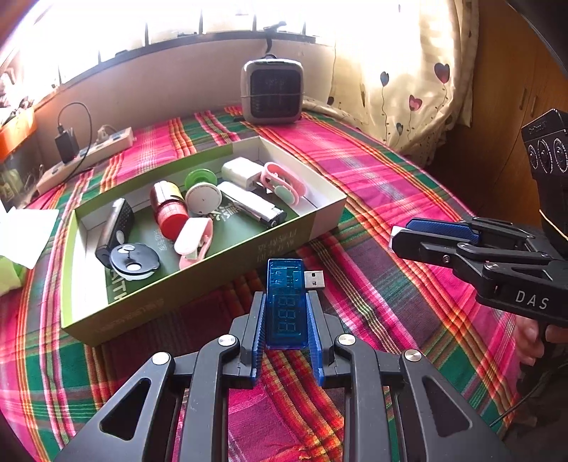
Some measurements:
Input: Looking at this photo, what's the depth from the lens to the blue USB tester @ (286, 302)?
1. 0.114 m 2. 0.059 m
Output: 1
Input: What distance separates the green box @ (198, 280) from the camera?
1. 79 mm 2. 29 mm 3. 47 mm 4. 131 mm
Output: 4
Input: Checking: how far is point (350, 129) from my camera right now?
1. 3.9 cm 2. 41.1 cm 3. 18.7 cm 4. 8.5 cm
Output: 2
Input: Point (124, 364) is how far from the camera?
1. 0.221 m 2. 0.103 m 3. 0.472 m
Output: 2
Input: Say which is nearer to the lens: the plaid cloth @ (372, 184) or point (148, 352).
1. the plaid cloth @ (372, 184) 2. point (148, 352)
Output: 2
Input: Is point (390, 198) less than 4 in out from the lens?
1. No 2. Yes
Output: 1
